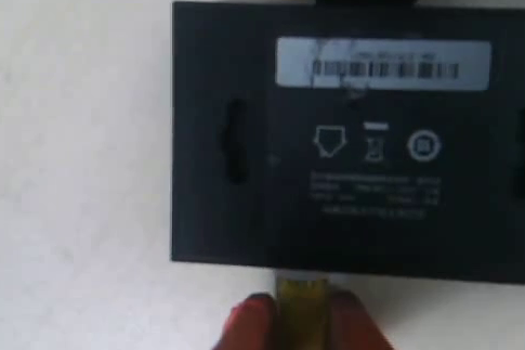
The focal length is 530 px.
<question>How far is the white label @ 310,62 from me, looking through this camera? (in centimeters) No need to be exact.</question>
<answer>Depth: 11 cm.</answer>
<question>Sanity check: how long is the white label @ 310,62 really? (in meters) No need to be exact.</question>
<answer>Maybe 0.04 m.</answer>
